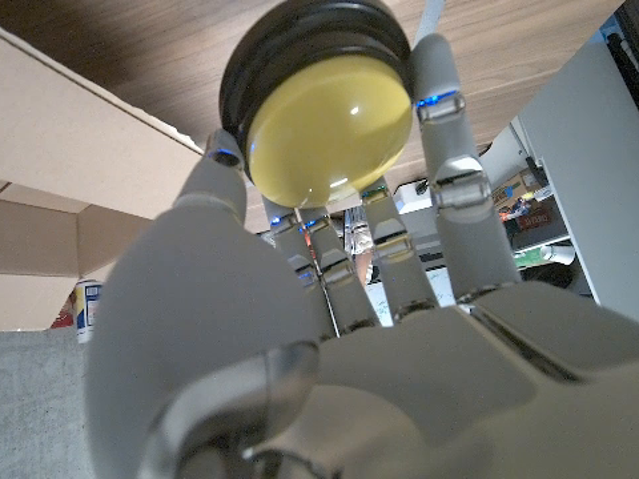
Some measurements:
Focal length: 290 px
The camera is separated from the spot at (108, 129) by 0.190 m.
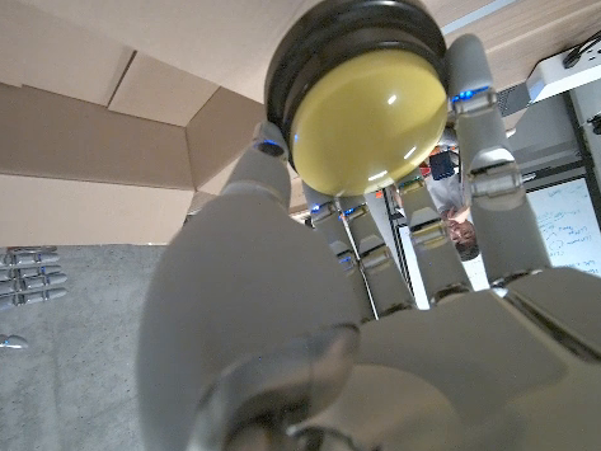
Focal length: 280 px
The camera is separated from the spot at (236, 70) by 0.241 m.
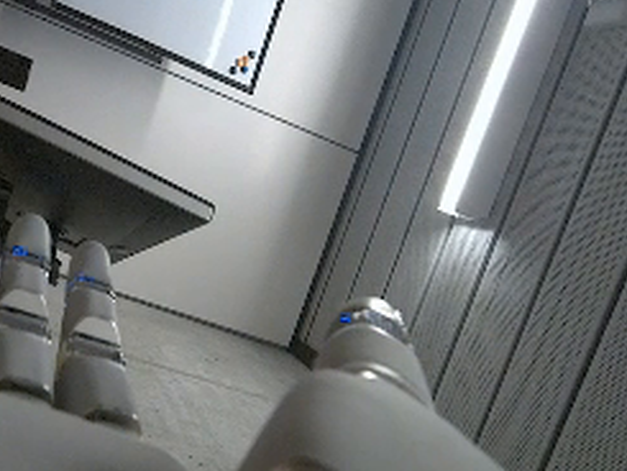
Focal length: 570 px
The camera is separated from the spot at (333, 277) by 2.529 m.
